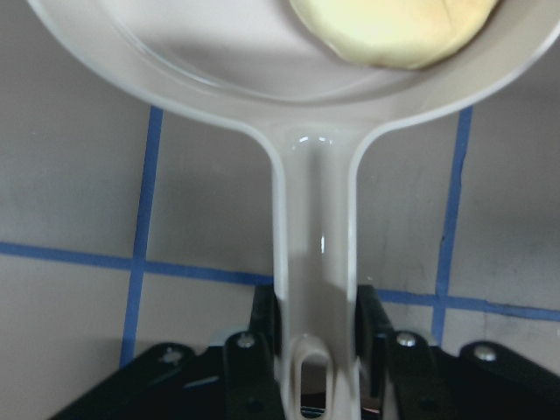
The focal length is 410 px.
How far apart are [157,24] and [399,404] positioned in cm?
17.9

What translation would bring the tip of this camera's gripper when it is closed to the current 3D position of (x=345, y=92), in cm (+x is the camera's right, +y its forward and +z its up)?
(1.6, 3.7, 9.5)

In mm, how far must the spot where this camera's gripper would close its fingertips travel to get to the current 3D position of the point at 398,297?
182

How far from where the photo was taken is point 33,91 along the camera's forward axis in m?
0.309

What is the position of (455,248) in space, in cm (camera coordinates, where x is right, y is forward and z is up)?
(13.3, 32.3, -3.2)

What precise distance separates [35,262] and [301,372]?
0.841 feet

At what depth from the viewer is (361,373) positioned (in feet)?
0.472

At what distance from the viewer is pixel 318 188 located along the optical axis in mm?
154

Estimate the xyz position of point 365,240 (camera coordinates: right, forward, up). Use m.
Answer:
(0.061, 0.320, -0.024)

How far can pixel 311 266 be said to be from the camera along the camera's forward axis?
151 millimetres

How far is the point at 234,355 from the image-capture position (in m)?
0.105

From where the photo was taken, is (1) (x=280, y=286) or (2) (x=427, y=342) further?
(1) (x=280, y=286)

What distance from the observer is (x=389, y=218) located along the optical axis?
0.320 metres

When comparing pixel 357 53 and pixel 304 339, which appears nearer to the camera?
pixel 304 339

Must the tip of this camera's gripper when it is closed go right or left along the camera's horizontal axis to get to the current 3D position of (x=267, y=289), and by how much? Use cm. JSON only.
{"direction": "left", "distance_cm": 1.9}

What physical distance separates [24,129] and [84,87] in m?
0.056

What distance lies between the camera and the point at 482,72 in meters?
0.163

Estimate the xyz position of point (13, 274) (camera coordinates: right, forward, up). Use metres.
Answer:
(-0.208, 0.311, -0.050)

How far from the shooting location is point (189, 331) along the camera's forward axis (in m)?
0.316

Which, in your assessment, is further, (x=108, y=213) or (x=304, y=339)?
(x=108, y=213)

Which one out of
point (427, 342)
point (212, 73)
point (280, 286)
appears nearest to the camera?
point (427, 342)

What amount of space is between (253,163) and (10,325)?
0.223 m

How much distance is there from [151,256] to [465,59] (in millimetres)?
249

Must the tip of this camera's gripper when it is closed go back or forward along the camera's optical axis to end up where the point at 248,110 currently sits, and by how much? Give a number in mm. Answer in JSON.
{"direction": "forward", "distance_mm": 22}

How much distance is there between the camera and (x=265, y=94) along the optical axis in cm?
19.6

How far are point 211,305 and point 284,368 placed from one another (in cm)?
18.3

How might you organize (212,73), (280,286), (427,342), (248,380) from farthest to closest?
(212,73) → (280,286) → (427,342) → (248,380)
